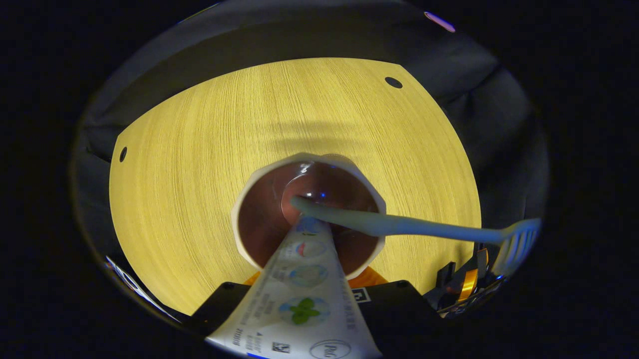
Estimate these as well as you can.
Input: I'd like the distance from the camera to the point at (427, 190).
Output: about 22.0 cm
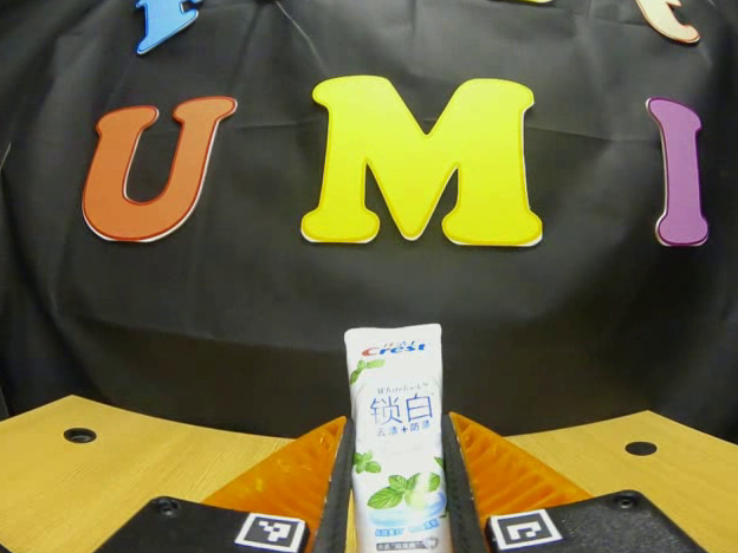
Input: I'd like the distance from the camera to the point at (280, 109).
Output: about 52.5 cm
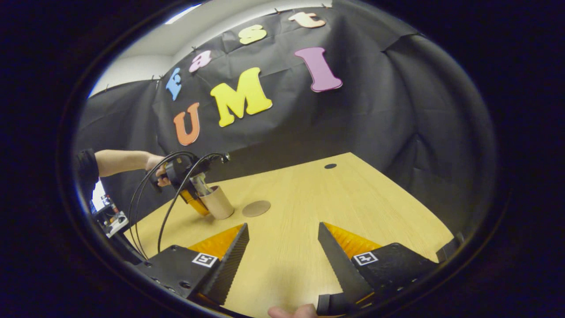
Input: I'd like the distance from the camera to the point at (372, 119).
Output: about 55.5 cm
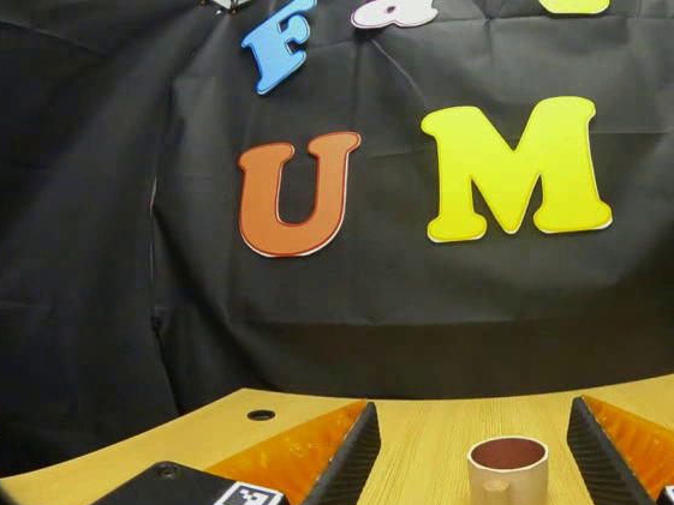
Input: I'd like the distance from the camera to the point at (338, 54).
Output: about 77.3 cm
